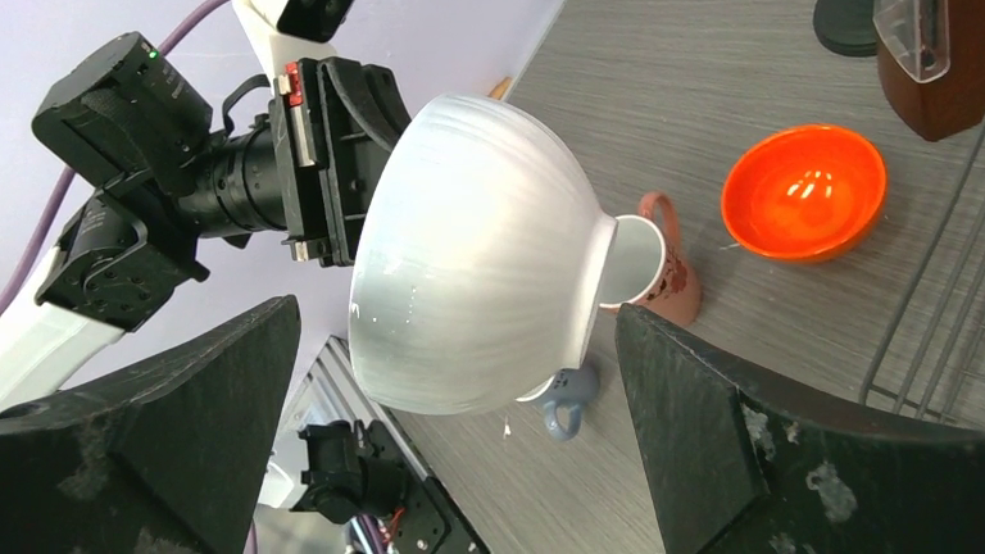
Sorting detections by x ascending, would the bowl at (807, 182) come before or after an object sitting exactly at the image centre?

after

Swinging the camera to the left, is the dish rack at (935, 375) lost from view later or earlier than the middle of the current shot?

earlier

